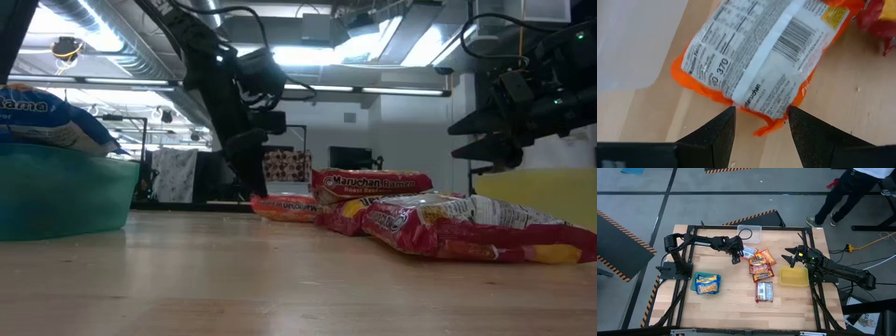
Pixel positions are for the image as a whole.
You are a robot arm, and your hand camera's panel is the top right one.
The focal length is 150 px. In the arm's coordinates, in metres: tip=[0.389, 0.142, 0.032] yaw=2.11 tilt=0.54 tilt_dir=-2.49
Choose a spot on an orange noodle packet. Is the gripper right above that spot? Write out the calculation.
Orange noodle packet: at (760, 55)
Spot straight below the gripper: (761, 111)
Gap right in the picture ~ 0.000 m
Gap up in the picture ~ 0.039 m
Picture right, in the arm's axes = (cos(yaw), sin(yaw)) = (cos(2.11), sin(2.11)) = (-0.513, 0.858)
Picture up, in the arm's axes = (-sin(yaw), cos(yaw)) = (-0.858, -0.513)
Move = gap right * picture right + gap up * picture up = 0.000 * (-0.513, 0.858) + 0.039 * (-0.858, -0.513) = (-0.033, -0.020) m
Target = tip + move = (0.389, 0.142) + (-0.033, -0.020) = (0.356, 0.122) m
Length of the move = sqrt((-0.033)**2 + (-0.020)**2) = 0.039 m
Lined up (within 0.02 m)? 0.039 >= 0.02, so no
